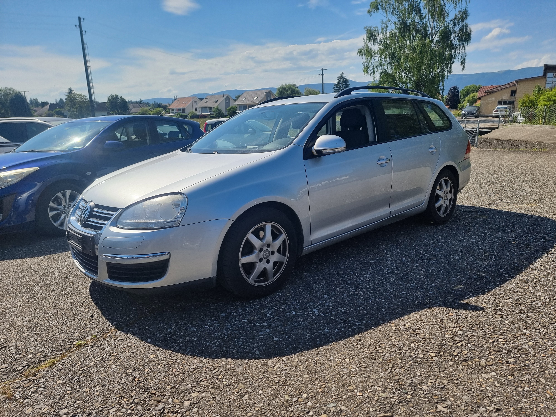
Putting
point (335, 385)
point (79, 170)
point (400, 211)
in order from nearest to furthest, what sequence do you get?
point (335, 385) < point (400, 211) < point (79, 170)

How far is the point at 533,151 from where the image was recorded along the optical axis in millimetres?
14242

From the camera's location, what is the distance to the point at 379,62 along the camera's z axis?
33.5m

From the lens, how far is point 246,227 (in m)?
3.02

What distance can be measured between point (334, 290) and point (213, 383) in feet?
4.69

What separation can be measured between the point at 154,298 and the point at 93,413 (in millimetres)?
1362

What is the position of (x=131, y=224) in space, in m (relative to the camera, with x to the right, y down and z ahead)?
(-1.08, 0.12, 2.86)

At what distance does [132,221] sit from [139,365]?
1005 mm

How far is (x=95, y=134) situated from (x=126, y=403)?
4.90 meters

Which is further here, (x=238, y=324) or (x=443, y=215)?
(x=443, y=215)

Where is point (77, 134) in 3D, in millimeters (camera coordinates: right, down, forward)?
(-3146, -1156, 6109)

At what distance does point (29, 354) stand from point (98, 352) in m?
0.47

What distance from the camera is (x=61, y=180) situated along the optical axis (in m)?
5.42

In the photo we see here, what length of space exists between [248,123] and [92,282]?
226cm

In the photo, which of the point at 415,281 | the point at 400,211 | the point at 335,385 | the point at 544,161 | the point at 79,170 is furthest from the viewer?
the point at 544,161

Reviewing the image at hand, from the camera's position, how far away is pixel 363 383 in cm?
220

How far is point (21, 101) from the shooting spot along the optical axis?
7100 cm

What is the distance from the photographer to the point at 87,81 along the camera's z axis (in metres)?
29.1

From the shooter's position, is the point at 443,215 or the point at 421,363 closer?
the point at 421,363

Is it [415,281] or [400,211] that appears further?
[400,211]

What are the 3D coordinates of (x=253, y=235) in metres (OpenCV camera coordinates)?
(-0.19, 0.21, 3.11)

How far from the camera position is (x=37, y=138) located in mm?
6328

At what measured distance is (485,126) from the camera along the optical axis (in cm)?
2756
